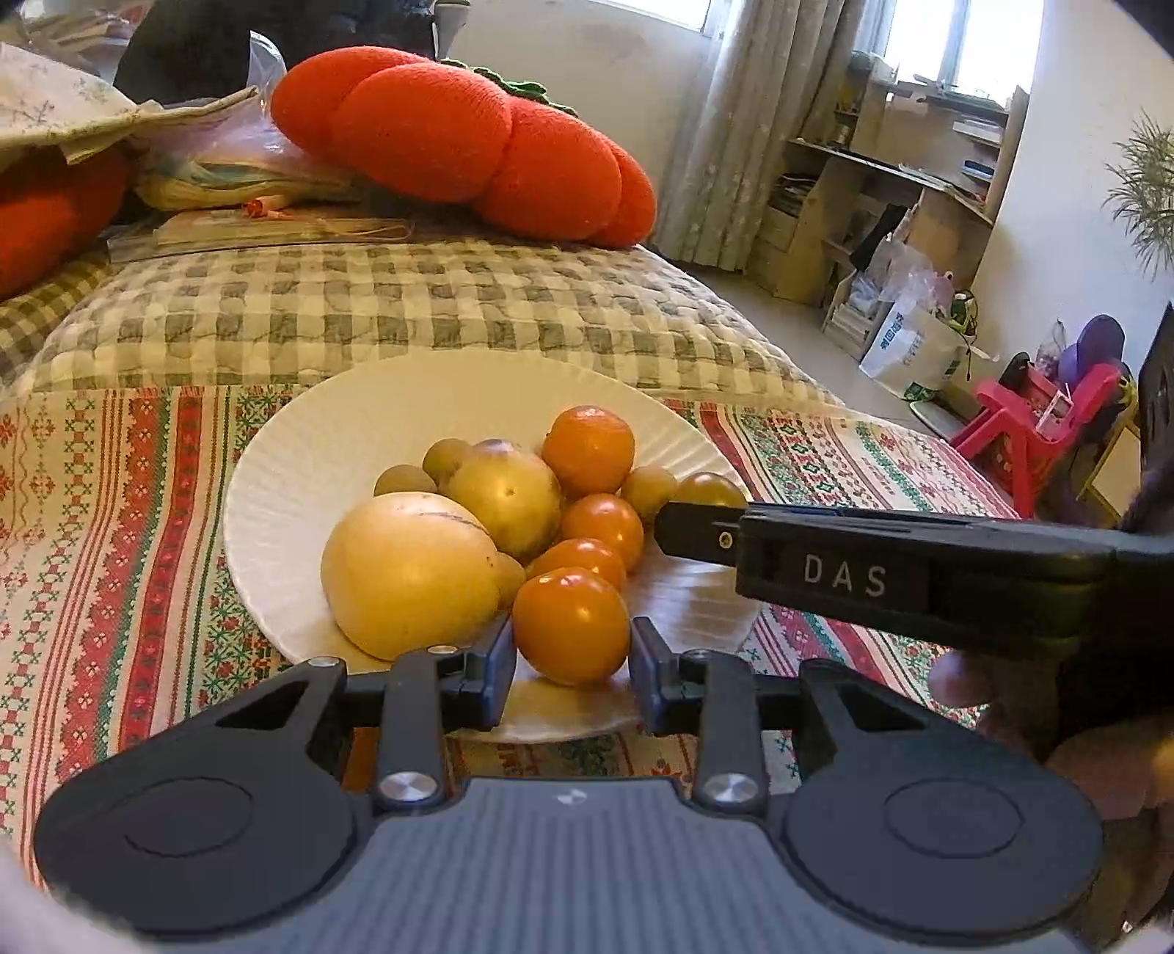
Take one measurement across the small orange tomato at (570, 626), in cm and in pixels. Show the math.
Real size ≈ 3.2 cm
Edges: (565, 568), (576, 685)
Apparent size = √((576 - 565)² + (685 - 568)²) = 118 px
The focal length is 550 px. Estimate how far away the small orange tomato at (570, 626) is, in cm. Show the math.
Distance from the camera = focal length · real size / apparent size = 550 · 3.2 / 118 = 14.9 cm
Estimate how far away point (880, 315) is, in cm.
158.3
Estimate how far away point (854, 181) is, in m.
1.824
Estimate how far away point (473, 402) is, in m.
0.273
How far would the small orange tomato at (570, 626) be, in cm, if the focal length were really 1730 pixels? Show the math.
Distance from the camera = focal length · real size / apparent size = 1730 · 3.2 / 118 = 46.9 cm
